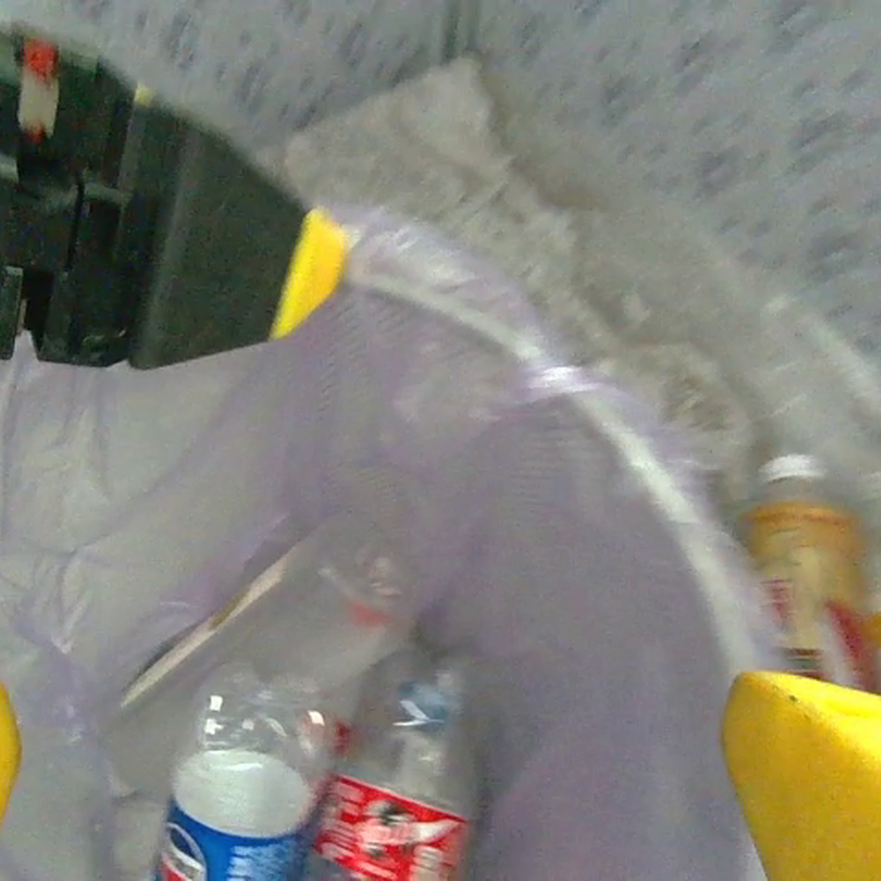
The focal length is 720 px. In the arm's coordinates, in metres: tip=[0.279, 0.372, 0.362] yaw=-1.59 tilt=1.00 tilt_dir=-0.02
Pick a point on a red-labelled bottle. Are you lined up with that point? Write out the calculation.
Red-labelled bottle: pixel (399, 826)
Where the gripper would land if lowered straight down: (375, 828)
Error right in the image ≈ 0.010 m
Error up in the image ≈ 0.000 m
Image right, in the arm's axes = (cos(yaw), sin(yaw)) = (cos(-1.59), sin(-1.59)) = (-0.019, -1.000)
Image up, in the arm's axes = (-sin(yaw), cos(yaw)) = (1.000, -0.019)
Move = error right × image right + error up × image up = 0.010 × (-0.019, -1.000) + 0.000 × (1.000, -0.019) = (0.000, -0.010) m
New position = tip + move = (0.279, 0.372) + (0.000, -0.010) = (0.279, 0.362) m
Length of the move = √(0.000² + (-0.010)²) = 0.010 m
Lined up (within 0.02 m)? 0.010 < 0.02, so yes
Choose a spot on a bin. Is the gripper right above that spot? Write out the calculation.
Bin: pixel (637, 459)
Where the gripper would land if lowered straight down: (375, 828)
Error right in the image ≈ 0.070 m
Error up in the image ≈ 0.071 m
Image right, in the arm's axes = (cos(yaw), sin(yaw)) = (cos(-1.59), sin(-1.59)) = (-0.019, -1.000)
Image up, in the arm's axes = (-sin(yaw), cos(yaw)) = (1.000, -0.019)
Move = error right × image right + error up × image up = 0.070 × (-0.019, -1.000) + 0.071 × (1.000, -0.019) = (0.070, -0.071) m
New position = tip + move = (0.279, 0.372) + (0.070, -0.071) = (0.349, 0.301) m
Length of the move = √(0.070² + (-0.071)²) = 0.100 m
Lined up (within 0.02 m)? 0.100 ≥ 0.02, so no
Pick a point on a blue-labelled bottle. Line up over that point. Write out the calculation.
Blue-labelled bottle: pixel (234, 817)
Where the gripper would land if lowered straight down: (375, 828)
Error right in the image ≈ -0.052 m
Error up in the image ≈ 0.002 m
Image right, in the arm's axes = (cos(yaw), sin(yaw)) = (cos(-1.59), sin(-1.59)) = (-0.019, -1.000)
Image up, in the arm's axes = (-sin(yaw), cos(yaw)) = (1.000, -0.019)
Move = error right × image right + error up × image up = -0.052 × (-0.019, -1.000) + 0.002 × (1.000, -0.019) = (0.003, 0.052) m
New position = tip + move = (0.279, 0.372) + (0.003, 0.052) = (0.282, 0.424) m
Length of the move = √(0.003² + 0.052²) = 0.052 m
Lined up to begin with (within 0.02 m)? 0.052 ≥ 0.02, so no
